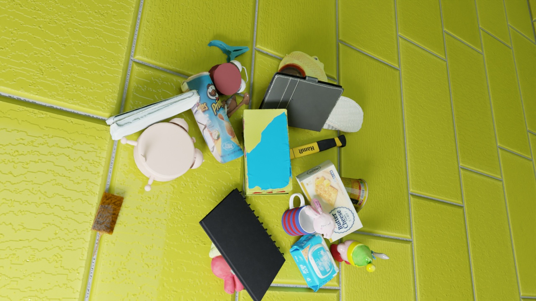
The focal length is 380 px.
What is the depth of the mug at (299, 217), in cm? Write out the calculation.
Opposite edges: (297, 192), (297, 235)
Real size: about 11.6 cm
Size in the image = 235 - 192 = 43 px
Depth = focal length * real size / size in the image = 380 * 11.6 / 43 = 102.5 cm
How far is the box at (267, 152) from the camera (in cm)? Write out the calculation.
Opposite edges: (265, 109), (269, 194)
Real size: about 22.2 cm
Size in the image = sqrt((269 - 265)^2 + (194 - 109)^2) = 85 px
Depth = focal length * real size / size in the image = 380 * 22.2 / 85 = 99.2 cm
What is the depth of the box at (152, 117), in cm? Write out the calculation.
Opposite edges: (109, 130), (199, 97)
Real size: about 21.6 cm
Size in the image = sqrt((199 - 109)^2 + (130 - 97)^2) = 96 px
Depth = focal length * real size / size in the image = 380 * 21.6 / 96 = 85.5 cm
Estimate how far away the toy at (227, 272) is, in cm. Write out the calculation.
Opposite edges: (211, 244), (242, 289)
Real size: about 13.0 cm
Size in the image = sqrt((242 - 211)^2 + (289 - 244)^2) = 55 px
Depth = focal length * real size / size in the image = 380 * 13.0 / 55 = 89.8 cm
